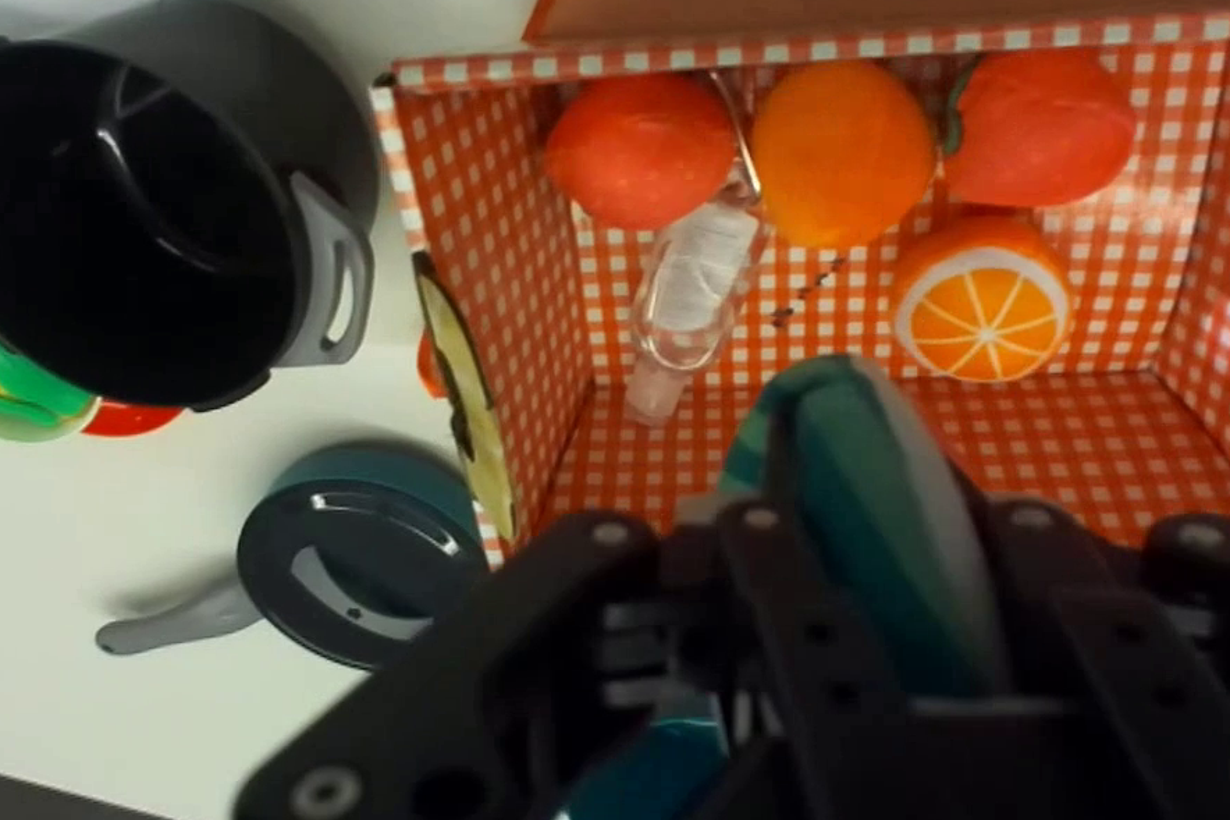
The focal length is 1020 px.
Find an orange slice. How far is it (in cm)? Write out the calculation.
Location: (983, 298)
Edge pixels: (893, 297), (1069, 297)
Size in the image = 1069 - 893 = 176 px
Real size ≈ 5.3 cm
Depth = focal length * real size / size in the image = 1020 * 5.3 / 176 = 30.7 cm
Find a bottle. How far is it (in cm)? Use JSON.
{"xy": [699, 284], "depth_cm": 35.6}
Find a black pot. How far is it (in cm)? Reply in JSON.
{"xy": [123, 213], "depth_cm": 36.3}
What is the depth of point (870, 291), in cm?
36.6
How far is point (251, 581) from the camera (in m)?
0.44
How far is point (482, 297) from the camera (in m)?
0.29
